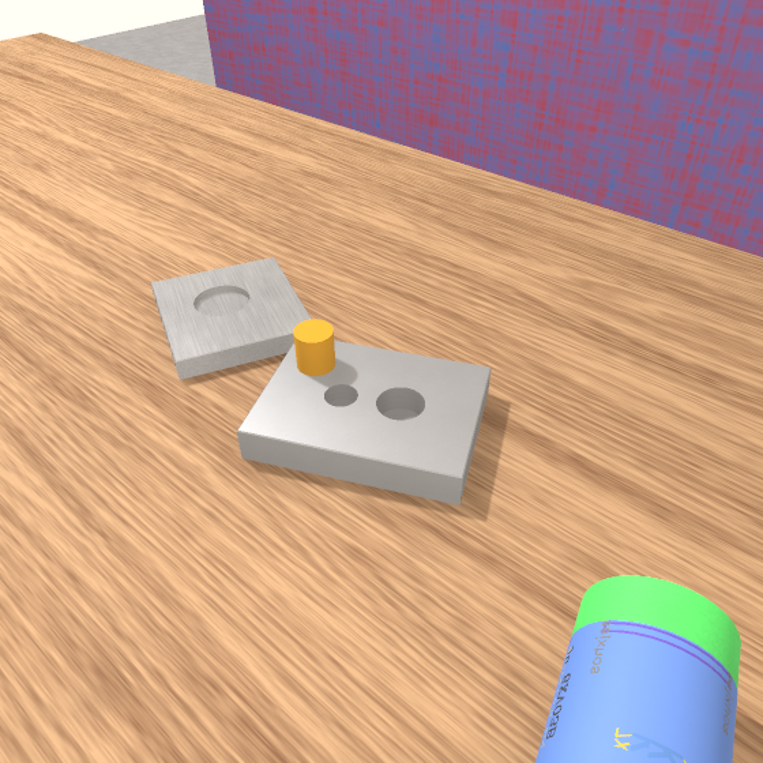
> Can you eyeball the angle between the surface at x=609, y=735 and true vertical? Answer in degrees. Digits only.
66
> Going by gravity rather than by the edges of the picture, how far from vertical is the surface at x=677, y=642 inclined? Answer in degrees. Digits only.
85
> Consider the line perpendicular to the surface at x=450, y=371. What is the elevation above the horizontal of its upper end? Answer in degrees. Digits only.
90
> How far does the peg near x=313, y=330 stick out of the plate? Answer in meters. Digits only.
0.02
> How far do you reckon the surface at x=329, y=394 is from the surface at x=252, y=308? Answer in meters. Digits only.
0.08
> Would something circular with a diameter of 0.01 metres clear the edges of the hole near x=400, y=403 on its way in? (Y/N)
Y
